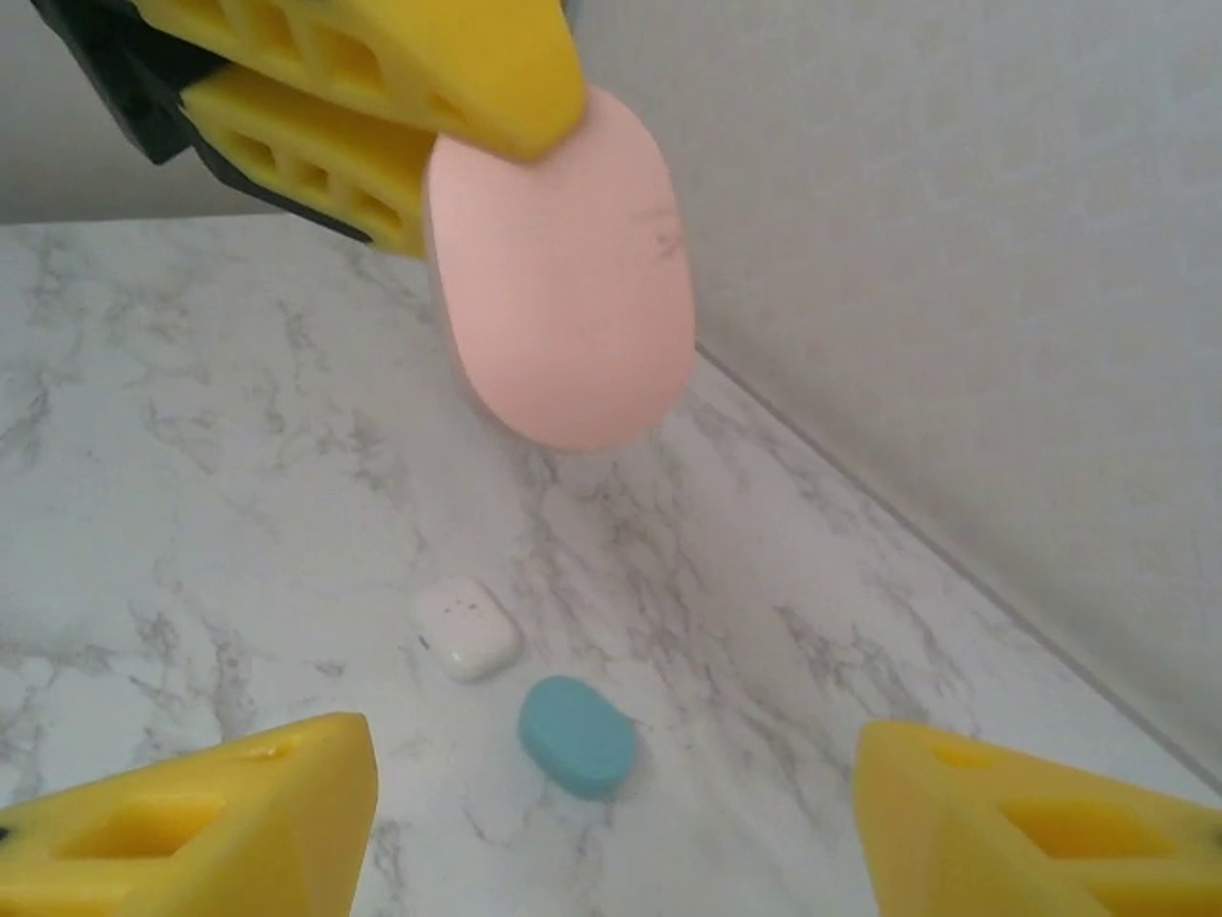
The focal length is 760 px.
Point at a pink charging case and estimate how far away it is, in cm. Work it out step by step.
Location: (558, 256)
Edge pixels: (529, 165), (620, 441)
Apparent size = sqrt((620 - 529)^2 + (441 - 165)^2) = 291 px
Physical size: about 4.4 cm
Distance from the camera = focal length * physical size / apparent size = 760 * 4.4 / 291 = 11.5 cm
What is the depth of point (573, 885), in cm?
32.5
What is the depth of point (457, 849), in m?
0.323
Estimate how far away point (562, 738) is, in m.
0.351
